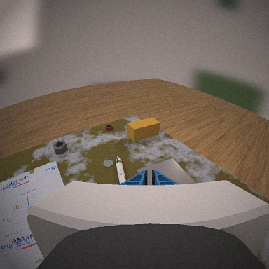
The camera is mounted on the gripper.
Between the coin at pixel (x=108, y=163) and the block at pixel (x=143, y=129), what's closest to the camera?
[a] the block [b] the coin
[b]

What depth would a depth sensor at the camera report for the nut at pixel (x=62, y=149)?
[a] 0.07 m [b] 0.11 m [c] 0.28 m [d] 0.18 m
[c]

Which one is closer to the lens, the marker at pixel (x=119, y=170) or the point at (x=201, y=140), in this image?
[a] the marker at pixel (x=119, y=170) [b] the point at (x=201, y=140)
[a]

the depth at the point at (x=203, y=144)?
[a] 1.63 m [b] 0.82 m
[a]

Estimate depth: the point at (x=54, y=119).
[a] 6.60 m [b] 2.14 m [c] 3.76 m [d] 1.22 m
[b]

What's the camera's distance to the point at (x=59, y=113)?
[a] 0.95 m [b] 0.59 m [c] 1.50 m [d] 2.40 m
[d]

